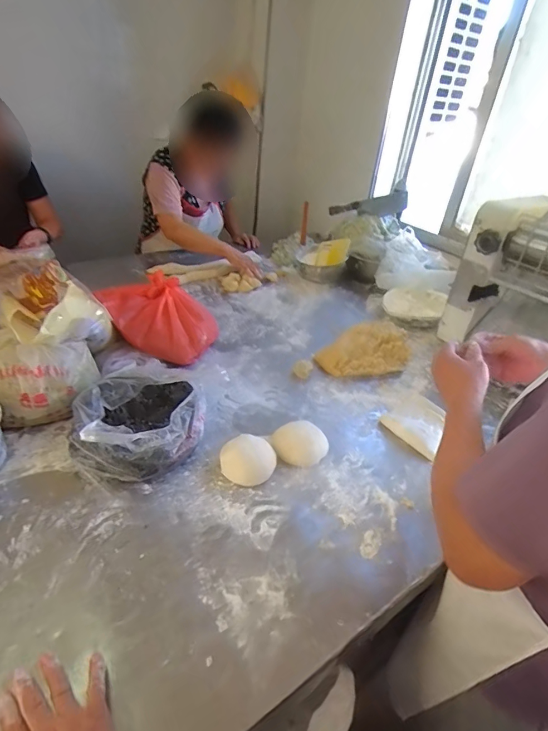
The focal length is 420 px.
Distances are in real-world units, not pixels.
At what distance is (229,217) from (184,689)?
66.17 inches

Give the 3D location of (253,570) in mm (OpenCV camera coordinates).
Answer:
(-31, 304, 624)

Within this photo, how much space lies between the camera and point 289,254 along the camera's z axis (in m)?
1.65

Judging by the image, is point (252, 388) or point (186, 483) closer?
point (186, 483)

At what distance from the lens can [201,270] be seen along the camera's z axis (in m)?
1.53

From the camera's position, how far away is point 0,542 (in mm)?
627

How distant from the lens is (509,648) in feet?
1.84

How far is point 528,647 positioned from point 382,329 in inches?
29.17

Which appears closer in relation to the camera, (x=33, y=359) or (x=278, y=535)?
(x=278, y=535)

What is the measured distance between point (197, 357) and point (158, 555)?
0.53 metres

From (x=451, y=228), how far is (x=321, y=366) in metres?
0.98

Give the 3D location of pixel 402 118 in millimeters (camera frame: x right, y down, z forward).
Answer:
(493, -944, 1612)

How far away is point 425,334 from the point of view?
129.6 cm

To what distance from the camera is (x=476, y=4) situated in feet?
5.26

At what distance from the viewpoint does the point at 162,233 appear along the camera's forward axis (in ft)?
5.41

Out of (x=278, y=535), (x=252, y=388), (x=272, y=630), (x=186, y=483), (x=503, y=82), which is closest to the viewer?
(x=272, y=630)

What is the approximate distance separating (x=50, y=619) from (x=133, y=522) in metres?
0.16

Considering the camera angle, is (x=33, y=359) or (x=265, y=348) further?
(x=265, y=348)

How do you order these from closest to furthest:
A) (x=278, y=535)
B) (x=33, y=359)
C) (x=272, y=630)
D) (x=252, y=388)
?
1. (x=272, y=630)
2. (x=278, y=535)
3. (x=33, y=359)
4. (x=252, y=388)

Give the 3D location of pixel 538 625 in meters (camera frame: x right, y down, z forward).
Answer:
(0.330, 0.325, 0.526)

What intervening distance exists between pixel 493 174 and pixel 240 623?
1.59 metres

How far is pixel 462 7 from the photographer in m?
1.52

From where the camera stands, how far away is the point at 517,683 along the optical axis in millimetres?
811
